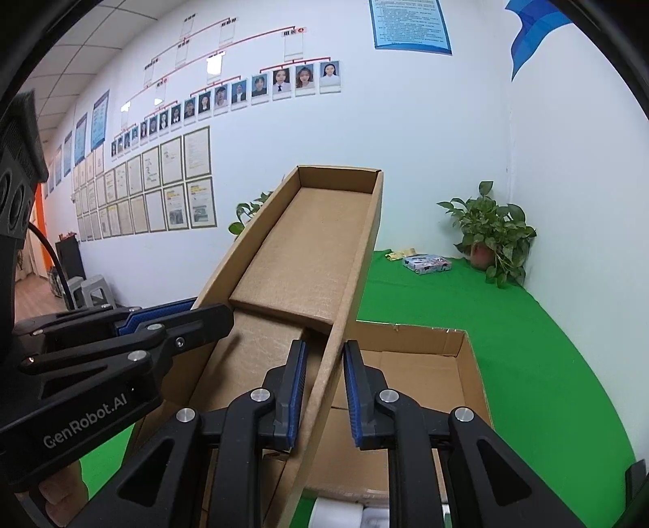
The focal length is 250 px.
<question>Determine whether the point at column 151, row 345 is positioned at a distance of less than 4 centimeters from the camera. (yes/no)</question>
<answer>No</answer>
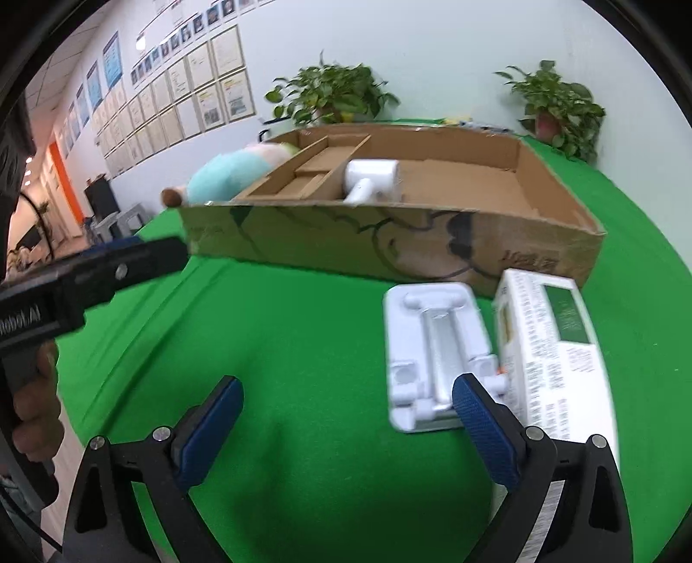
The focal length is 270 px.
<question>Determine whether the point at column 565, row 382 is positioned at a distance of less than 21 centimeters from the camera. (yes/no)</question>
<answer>Yes</answer>
